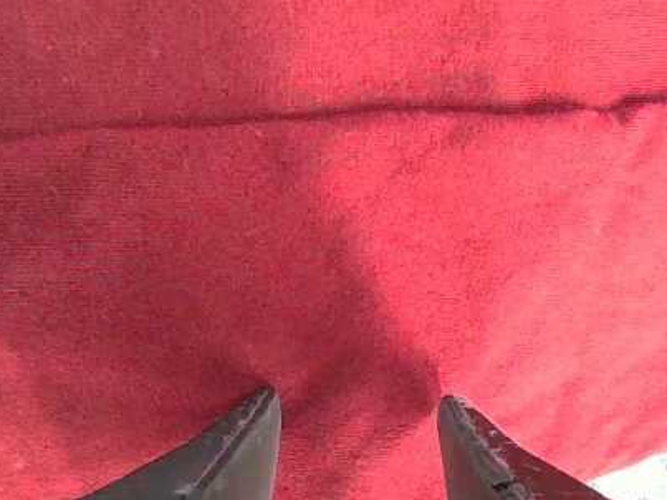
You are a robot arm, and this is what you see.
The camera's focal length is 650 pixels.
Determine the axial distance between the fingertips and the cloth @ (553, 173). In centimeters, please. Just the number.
4
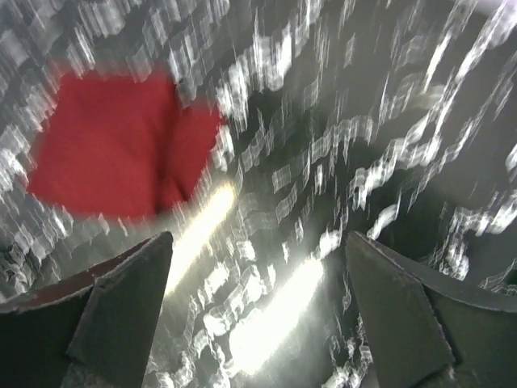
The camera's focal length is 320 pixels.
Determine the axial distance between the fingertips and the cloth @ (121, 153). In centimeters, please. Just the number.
26
